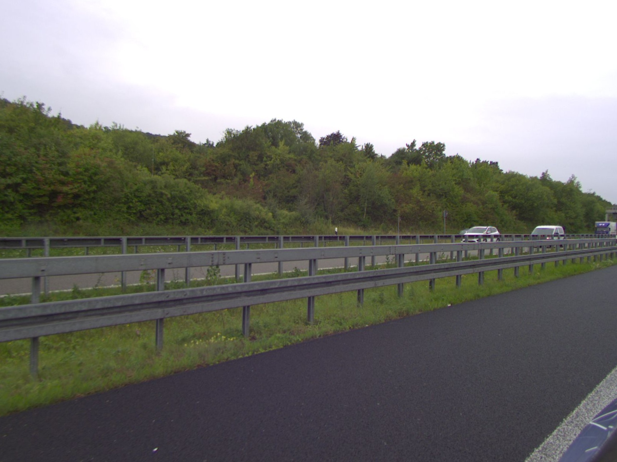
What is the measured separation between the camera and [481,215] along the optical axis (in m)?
69.7

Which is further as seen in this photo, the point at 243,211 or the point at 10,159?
the point at 243,211

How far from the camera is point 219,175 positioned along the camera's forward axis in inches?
2180

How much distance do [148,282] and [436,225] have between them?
5944 cm

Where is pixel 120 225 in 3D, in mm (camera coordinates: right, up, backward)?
(-9898, 300, -20195)

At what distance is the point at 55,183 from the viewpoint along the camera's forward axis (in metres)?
17.9

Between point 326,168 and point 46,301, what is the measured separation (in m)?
49.2

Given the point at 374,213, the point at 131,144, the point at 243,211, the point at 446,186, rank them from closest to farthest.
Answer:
1. the point at 243,211
2. the point at 131,144
3. the point at 374,213
4. the point at 446,186

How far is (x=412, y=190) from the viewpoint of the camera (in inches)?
2548

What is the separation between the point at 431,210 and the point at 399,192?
5825 millimetres

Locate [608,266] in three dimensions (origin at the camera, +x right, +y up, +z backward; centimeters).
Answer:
(1229, -141, -1701)

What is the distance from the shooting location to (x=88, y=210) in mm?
19398

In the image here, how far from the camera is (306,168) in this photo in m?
53.8

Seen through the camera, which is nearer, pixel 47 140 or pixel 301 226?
pixel 47 140

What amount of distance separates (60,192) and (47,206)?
2.93 ft

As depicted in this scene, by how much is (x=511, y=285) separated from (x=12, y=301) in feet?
36.8

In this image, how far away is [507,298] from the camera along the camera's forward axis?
8.81 metres

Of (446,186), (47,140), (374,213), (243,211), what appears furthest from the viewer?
(446,186)

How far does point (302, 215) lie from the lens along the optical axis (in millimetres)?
28863

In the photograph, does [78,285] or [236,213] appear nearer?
[78,285]

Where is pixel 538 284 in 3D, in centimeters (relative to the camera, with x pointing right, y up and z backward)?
(627, -141, -1123)

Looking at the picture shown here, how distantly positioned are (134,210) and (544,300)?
746 inches

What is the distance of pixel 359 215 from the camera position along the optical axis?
58.0 meters
